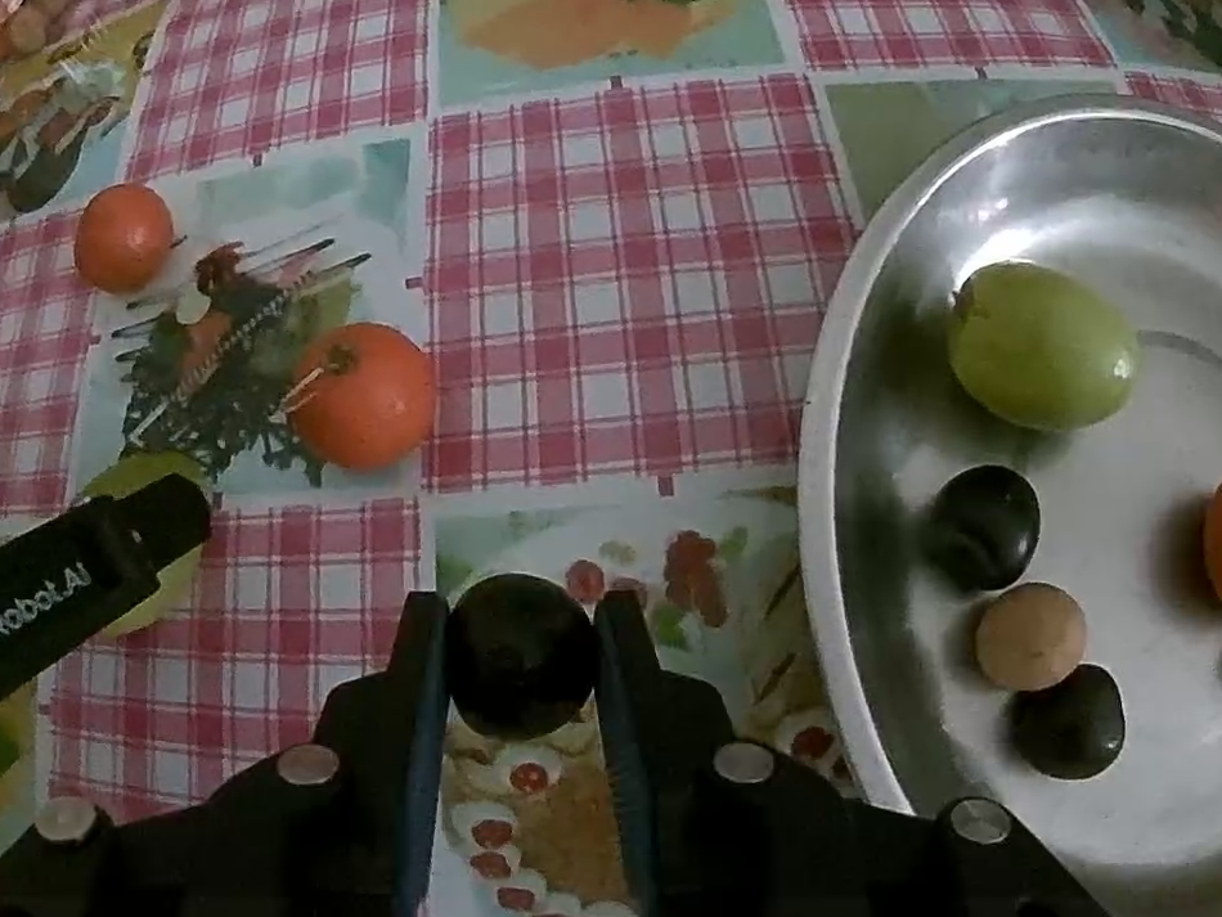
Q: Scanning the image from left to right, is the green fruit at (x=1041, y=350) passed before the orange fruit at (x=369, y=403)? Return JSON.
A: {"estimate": "no"}
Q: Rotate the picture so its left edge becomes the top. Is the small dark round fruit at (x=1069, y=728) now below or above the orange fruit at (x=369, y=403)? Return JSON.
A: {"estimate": "below"}
